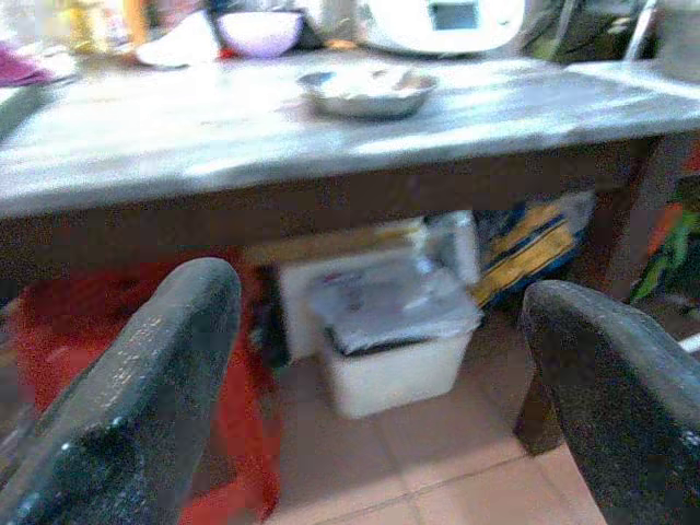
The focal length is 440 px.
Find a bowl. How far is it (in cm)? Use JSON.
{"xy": [258, 35], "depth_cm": 75.9}
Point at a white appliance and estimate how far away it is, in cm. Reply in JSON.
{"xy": [405, 26], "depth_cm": 75.2}
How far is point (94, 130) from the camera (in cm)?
43.3
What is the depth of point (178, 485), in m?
0.07
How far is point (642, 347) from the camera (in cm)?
6.8
